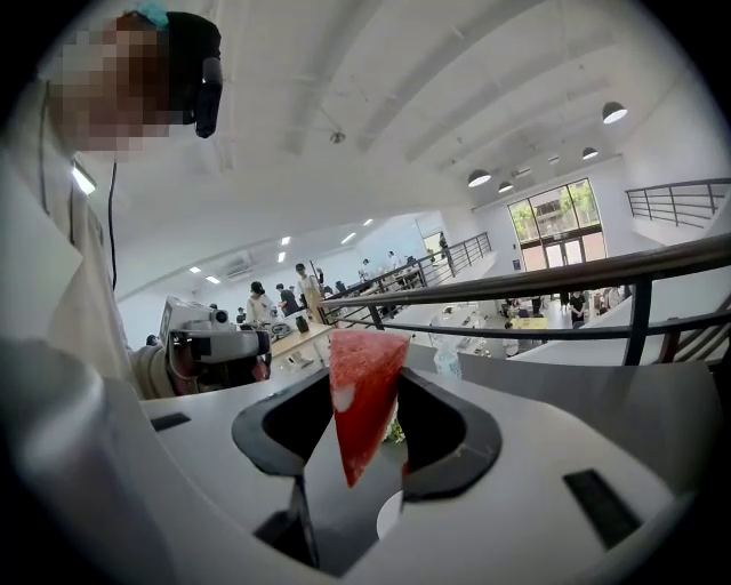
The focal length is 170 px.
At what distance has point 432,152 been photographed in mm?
3500

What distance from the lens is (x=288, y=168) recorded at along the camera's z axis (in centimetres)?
245.4

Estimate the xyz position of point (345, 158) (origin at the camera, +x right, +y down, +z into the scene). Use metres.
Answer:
(-0.408, -2.592, 2.991)

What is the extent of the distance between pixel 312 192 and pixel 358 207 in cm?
92.1

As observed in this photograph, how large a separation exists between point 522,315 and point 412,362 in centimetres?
606.5

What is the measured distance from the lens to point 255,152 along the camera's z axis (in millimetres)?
2003

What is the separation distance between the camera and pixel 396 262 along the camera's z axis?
5857 millimetres

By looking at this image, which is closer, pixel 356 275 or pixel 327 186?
pixel 327 186

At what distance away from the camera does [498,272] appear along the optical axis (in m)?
5.76

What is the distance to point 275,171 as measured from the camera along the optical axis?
234.6 centimetres

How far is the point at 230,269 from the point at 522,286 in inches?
304.92

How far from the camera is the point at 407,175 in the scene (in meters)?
3.84

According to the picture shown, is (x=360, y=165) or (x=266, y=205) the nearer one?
(x=266, y=205)

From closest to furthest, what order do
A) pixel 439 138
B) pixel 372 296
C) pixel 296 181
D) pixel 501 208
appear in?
pixel 372 296, pixel 296 181, pixel 439 138, pixel 501 208

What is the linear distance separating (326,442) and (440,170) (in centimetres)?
603.4

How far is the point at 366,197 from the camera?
328.9 centimetres

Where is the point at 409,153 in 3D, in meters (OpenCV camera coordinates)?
(1.039, -3.183, 3.453)
